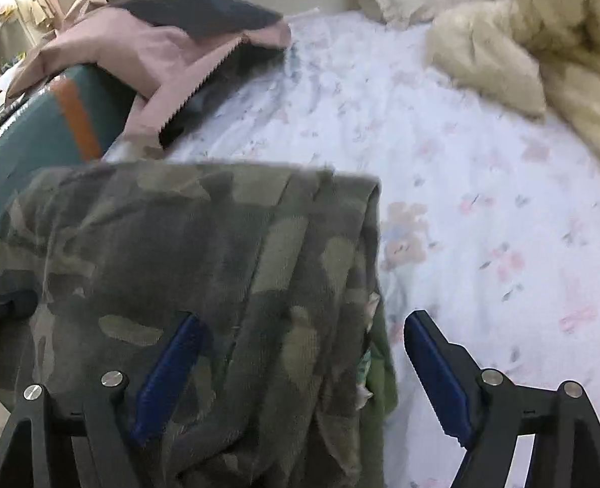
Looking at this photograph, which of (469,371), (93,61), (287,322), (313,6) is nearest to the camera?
(469,371)

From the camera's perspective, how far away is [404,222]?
0.30m

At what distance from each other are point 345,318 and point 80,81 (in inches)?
24.78

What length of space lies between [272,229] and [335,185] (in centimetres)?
4.3

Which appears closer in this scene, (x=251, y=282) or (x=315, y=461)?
(x=315, y=461)

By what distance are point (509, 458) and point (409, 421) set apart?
18.0cm

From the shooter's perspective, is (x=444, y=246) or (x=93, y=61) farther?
(x=93, y=61)

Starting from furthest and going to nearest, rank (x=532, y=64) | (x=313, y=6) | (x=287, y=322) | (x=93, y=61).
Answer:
(x=313, y=6) → (x=93, y=61) → (x=532, y=64) → (x=287, y=322)

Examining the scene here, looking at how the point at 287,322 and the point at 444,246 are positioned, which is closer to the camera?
the point at 287,322

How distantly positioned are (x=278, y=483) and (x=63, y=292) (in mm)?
147

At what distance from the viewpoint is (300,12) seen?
87.8 cm

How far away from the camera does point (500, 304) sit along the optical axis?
22.5 centimetres

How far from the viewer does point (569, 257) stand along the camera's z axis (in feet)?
0.74

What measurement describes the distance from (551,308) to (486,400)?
23.2 cm

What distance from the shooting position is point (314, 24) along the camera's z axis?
0.77 m

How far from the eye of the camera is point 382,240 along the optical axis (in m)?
0.29

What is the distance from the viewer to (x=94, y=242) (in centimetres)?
14.0

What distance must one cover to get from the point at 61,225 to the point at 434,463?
0.991ft

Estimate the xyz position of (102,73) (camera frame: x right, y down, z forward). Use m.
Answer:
(-0.408, -0.345, 0.472)

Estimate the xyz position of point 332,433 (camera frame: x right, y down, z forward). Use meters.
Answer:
(0.011, 0.062, 0.088)

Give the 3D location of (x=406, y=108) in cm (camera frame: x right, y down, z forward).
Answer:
(16.0, -20.3, 41.5)

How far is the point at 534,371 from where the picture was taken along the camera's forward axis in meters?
0.18

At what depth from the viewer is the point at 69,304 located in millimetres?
130
